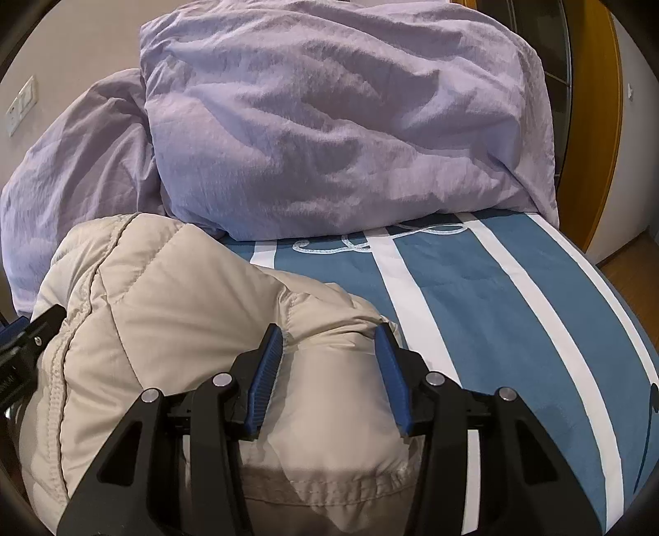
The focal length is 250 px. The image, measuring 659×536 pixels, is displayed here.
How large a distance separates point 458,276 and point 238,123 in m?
0.262

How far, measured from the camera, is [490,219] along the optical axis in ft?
0.956

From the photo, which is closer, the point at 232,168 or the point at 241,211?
the point at 232,168

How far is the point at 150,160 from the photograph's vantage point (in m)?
0.256

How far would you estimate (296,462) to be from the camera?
7.0cm

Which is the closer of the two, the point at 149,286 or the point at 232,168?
the point at 149,286

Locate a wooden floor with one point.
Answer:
[634,264]

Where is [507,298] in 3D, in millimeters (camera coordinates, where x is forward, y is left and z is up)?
(192, -165, -28)

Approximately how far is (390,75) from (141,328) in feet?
0.984

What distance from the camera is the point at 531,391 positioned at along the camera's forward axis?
0.124 metres

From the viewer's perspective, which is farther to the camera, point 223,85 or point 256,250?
point 256,250

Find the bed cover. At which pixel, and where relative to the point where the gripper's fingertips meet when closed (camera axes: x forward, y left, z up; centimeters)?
[515, 313], offset (4.9, -16.3, -0.4)

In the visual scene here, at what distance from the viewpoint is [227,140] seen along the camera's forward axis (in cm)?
22.0

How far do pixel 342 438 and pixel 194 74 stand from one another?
1.173 feet

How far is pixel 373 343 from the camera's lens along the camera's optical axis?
12.1cm

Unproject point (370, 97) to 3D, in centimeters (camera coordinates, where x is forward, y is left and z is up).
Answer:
(21.8, -4.3, 17.7)

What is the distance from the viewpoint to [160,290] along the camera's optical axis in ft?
0.349

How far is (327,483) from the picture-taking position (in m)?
0.066

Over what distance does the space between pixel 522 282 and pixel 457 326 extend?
0.100 m
